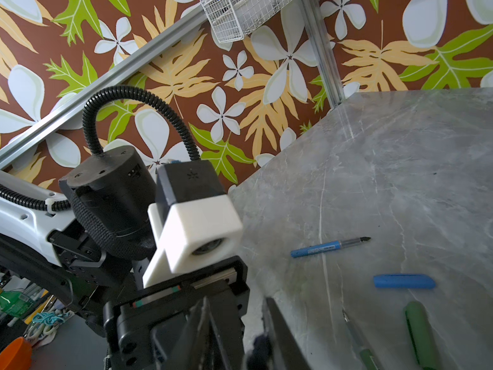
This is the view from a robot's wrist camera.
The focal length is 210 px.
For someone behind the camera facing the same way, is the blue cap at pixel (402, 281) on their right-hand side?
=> yes
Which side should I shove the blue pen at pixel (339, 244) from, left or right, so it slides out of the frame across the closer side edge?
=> left
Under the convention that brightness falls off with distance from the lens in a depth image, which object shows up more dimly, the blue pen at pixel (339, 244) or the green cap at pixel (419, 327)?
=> the blue pen
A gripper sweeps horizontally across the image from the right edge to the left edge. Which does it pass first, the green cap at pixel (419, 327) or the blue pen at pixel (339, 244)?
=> the green cap
